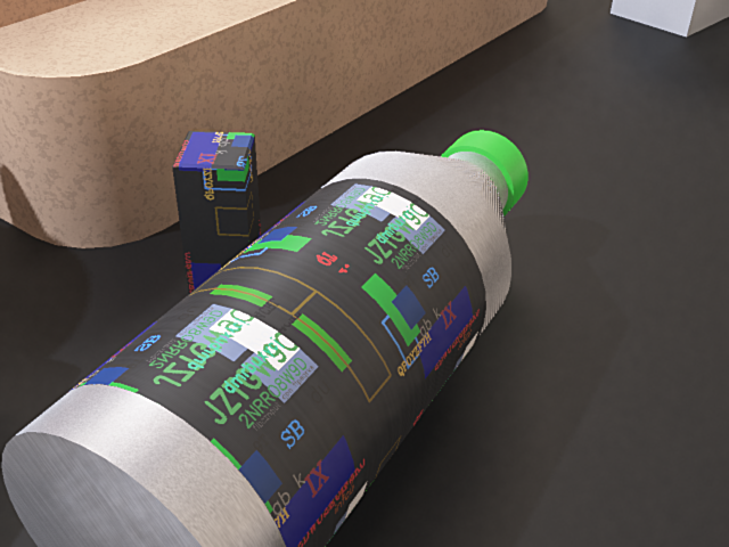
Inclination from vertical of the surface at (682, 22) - 1°
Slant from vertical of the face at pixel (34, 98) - 0°
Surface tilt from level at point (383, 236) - 20°
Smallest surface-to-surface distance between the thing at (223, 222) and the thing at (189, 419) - 16 mm
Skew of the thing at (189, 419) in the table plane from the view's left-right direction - 60°
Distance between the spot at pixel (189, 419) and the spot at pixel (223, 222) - 114 mm
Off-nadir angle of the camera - 53°
